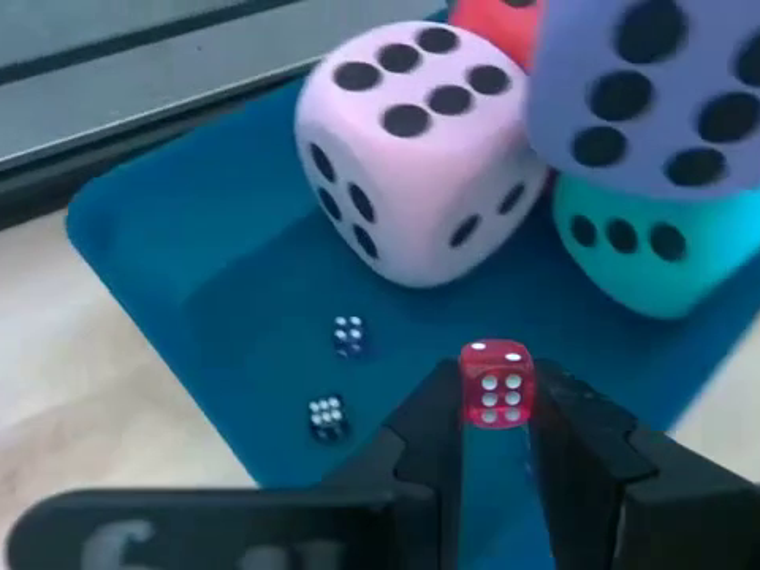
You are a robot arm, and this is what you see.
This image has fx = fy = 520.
**Of the turquoise die at (657,250) and the small red die at (496,361), which is a longer way from the camera?**
The more distant is the turquoise die.

**Can you estimate how wide the small red die at (496,361) actually is? [cm]**
The small red die at (496,361): about 1.3 cm.

**So how far away from us is the pink die at (425,171) in this picture? [cm]**
Roughly 17.1 cm from the viewpoint.

